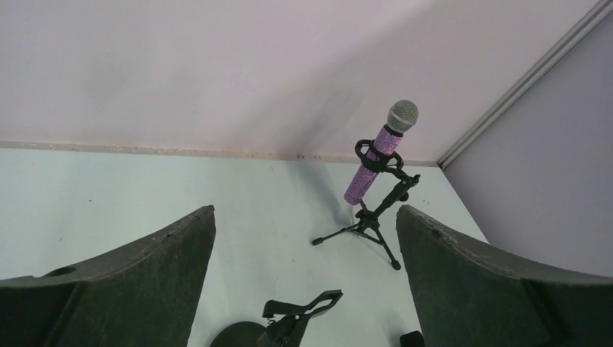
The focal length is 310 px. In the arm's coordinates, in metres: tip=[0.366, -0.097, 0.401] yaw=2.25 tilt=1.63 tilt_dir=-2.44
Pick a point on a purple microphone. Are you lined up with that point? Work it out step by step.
Purple microphone: pixel (403, 111)
Where the gripper would land if it went straight down: below the picture
Gap right in the picture ≈ 0.219 m
Gap up in the picture ≈ 0.353 m
Picture right, in the arm's axes = (cos(yaw), sin(yaw)) = (cos(2.25), sin(2.25)) = (-0.628, 0.778)
Picture up, in the arm's axes = (-sin(yaw), cos(yaw)) = (-0.778, -0.628)
Move = gap right × picture right + gap up × picture up = 0.219 × (-0.628, 0.778) + 0.353 × (-0.778, -0.628) = (-0.412, -0.051) m
Goal = tip + move = (0.366, -0.097) + (-0.412, -0.051) = (-0.046, -0.148) m
Distance to move = √((-0.412)² + (-0.051)²) = 0.415 m
Lined up (within 0.02 m)? 0.415 ≥ 0.02, so no
